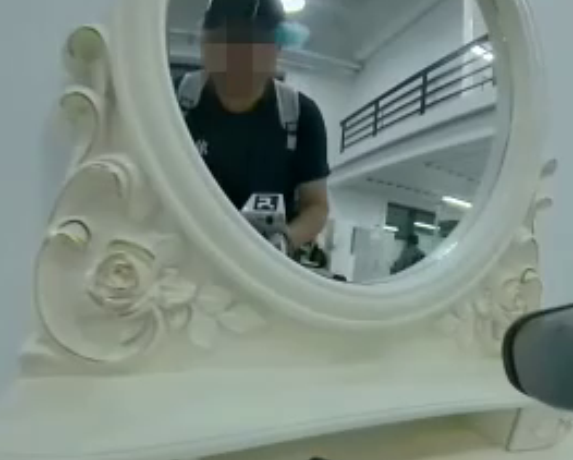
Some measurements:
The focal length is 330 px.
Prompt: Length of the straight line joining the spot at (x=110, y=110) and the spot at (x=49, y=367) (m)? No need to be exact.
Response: 0.24

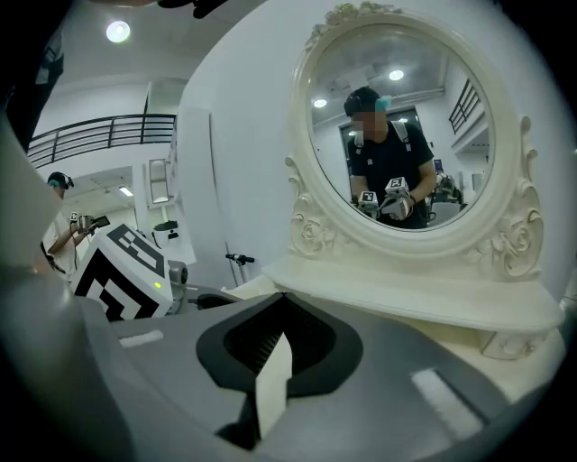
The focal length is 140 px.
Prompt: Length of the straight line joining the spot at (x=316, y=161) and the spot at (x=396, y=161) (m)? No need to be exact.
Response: 0.20

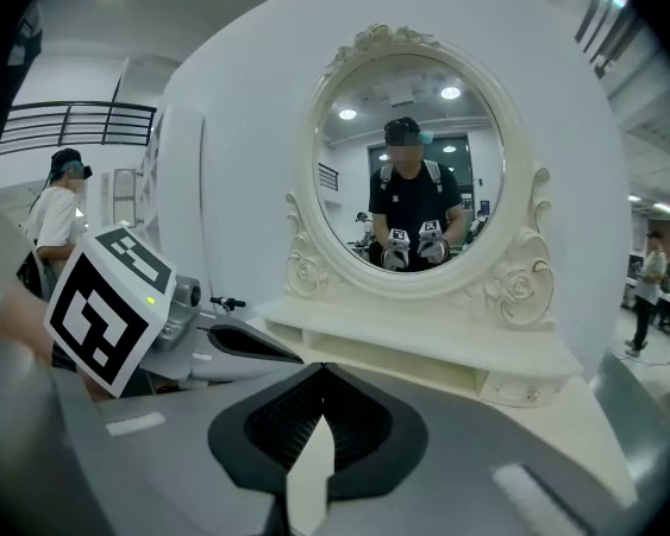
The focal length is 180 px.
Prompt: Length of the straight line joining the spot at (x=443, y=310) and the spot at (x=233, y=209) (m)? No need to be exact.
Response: 0.86

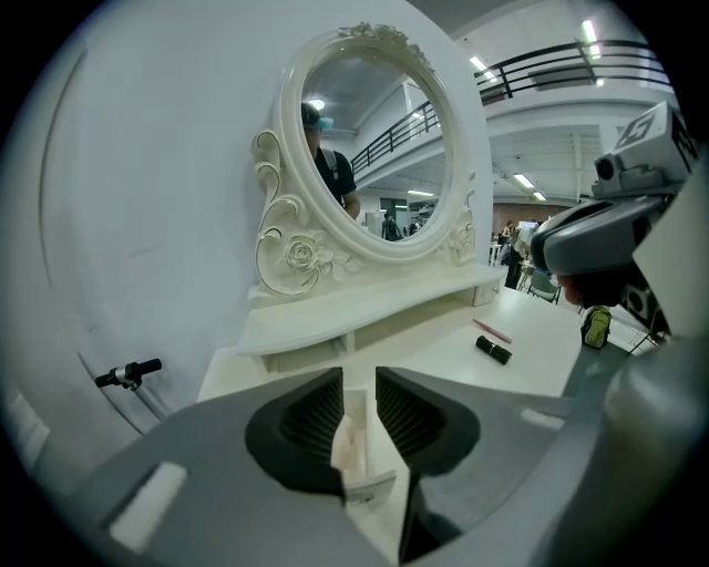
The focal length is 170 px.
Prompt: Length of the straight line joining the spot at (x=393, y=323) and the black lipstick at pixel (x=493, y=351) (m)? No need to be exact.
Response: 0.22

